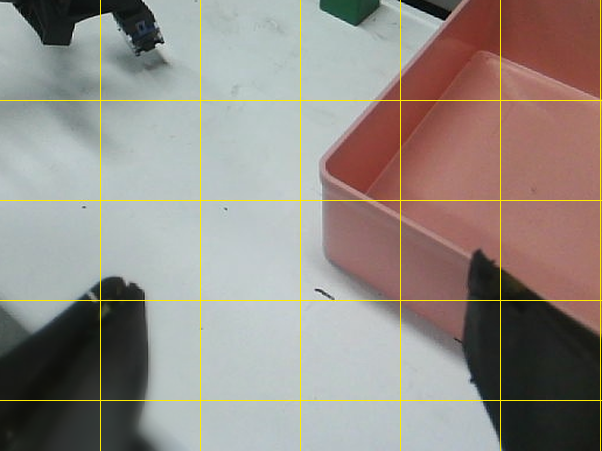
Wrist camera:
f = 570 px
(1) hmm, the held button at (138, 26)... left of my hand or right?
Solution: left
